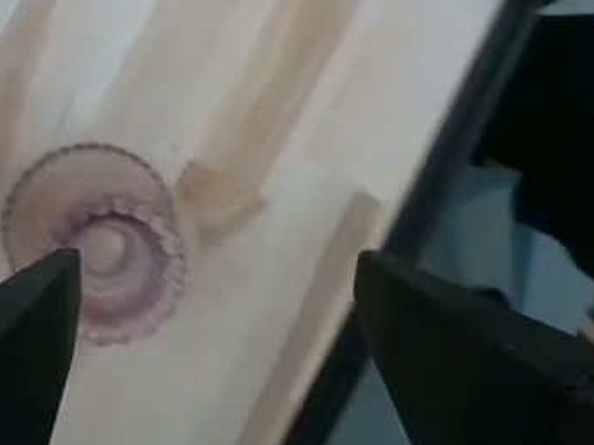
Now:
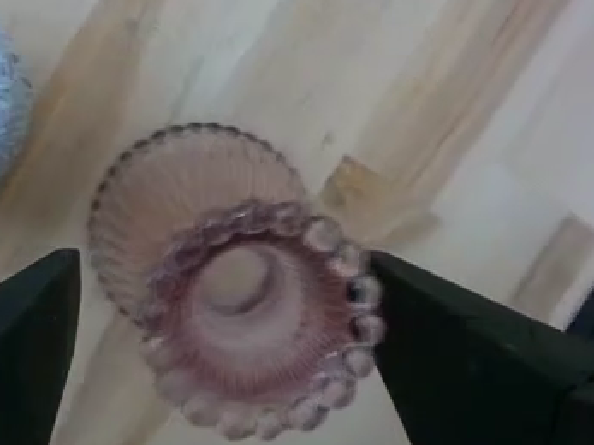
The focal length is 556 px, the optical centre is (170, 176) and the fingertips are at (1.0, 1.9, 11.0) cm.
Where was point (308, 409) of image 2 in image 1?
[140, 322]
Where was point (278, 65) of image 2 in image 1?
[134, 95]
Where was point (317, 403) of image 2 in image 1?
[145, 317]
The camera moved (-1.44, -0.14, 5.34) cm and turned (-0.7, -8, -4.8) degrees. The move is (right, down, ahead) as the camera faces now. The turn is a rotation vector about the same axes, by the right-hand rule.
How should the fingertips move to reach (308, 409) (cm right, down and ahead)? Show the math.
Same point in image 1: (140, 322)
Lens distortion: small
With the camera's turn undone = (140, 322) rotated by (0.7, 8, 4.8) degrees = (206, 315)
Parallax in x = 206 - 308 = -102 px
Pixels from centre = 206 - 170 = 36 px
Depth = (focal length * move right - pixels from centre * move ahead) / parallax = (556 * (-1.44) - 36 * 5.34) / (-102) = (-800.64 - 192.24) / (-102) = -992.88 / (-102) = 9.7 cm
Right of the camera = (x - centre x) * depth / focal length = (308 - 170) * 9.7 / 556 = 2.4 cm
Down from the camera = (y - centre y) * depth / focal length = (409 - 176) * 9.7 / 556 = 4.1 cm
From the fingertips = (right, down, depth) - fingertips = (2.4, 4.1, 9.7) - (1.0, 1.9, 11.0) = (1.4, 2.2, -1.3) cm
Between the fingers? maybe
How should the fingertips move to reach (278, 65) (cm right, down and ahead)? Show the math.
Same point in image 1: (134, 95)
Lens distortion: small
With the camera's turn undone = (134, 95) rotated by (0.7, 8, 4.8) degrees = (219, 88)
Parallax in x = 219 - 278 = -59 px
Pixels from centre = 219 - 170 = 49 px
Depth = (focal length * move right - pixels from centre * move ahead) / parallax = (556 * (-1.44) - 49 * 5.34) / (-59) = (-800.64 - 261.66) / (-59) = -1062.3 / (-59) = 18.0 cm
Right of the camera = (x - centre x) * depth / focal length = (278 - 170) * 18.0 / 556 = 3.5 cm
Down from the camera = (y - centre y) * depth / focal length = (65 - 176) * 18.0 / 556 = -3.6 cm
From the fingertips = (right, down, depth) - fingertips = (3.5, -3.6, 18.0) - (1.0, 1.9, 11.0) = (2.5, -5.5, 7.0) cm
Between the fingers? no
